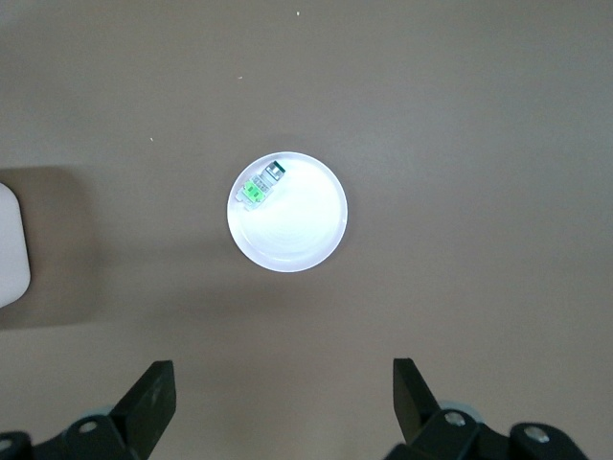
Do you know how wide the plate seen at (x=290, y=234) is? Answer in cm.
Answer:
approx. 18.4 centimeters
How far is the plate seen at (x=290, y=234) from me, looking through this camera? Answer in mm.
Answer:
approx. 586 millimeters
